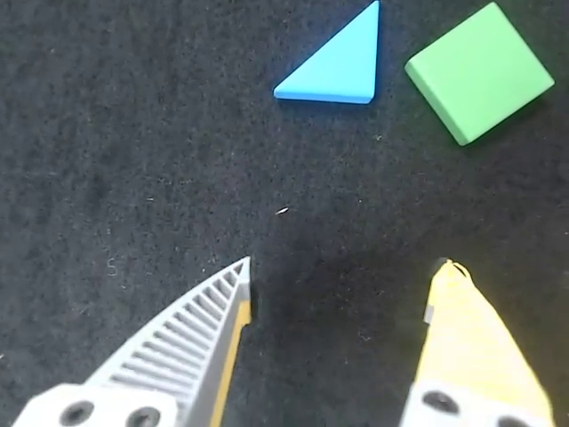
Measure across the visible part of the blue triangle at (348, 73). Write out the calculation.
Physical size ≈ 2.4 cm
Endpoints: (324, 46), (371, 100)
Size in pixels = sqrt((371 - 324)^2 + (100 - 46)^2) = 72 px
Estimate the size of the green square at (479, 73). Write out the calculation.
Physical size ≈ 3.6 cm
Endpoints: (433, 107), (523, 41)
Size in pixels = sqrt((523 - 433)^2 + (107 - 41)^2) = 112 px
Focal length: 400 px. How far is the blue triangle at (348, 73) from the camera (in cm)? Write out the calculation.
Depth = focal length * physical size / size in pixels = 400 * 2.4 / 72 = 13.3 cm
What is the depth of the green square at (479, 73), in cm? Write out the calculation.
Depth = focal length * physical size / size in pixels = 400 * 3.6 / 112 = 12.9 cm
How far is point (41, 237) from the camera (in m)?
0.148
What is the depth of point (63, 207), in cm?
14.8
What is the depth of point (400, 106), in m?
0.144
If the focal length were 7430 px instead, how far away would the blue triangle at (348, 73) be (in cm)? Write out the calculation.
Depth = focal length * physical size / size in pixels = 7430 * 2.4 / 72 = 247.7 cm
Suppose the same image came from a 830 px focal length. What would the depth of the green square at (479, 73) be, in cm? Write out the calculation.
Depth = focal length * physical size / size in pixels = 830 * 3.6 / 112 = 26.7 cm
